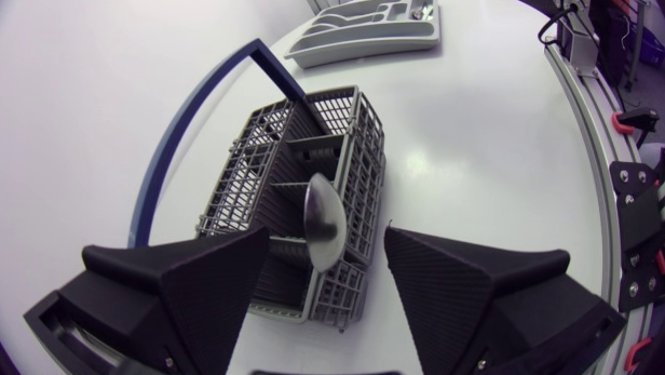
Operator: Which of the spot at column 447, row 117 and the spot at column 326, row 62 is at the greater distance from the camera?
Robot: the spot at column 326, row 62
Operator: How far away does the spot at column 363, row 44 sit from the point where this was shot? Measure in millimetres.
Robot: 426 mm
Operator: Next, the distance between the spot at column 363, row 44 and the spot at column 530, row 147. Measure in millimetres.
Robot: 360 mm
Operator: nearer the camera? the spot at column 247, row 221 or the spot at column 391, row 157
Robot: the spot at column 247, row 221
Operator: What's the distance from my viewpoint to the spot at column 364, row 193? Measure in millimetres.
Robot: 227 mm
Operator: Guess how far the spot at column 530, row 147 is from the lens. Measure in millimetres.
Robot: 230 mm
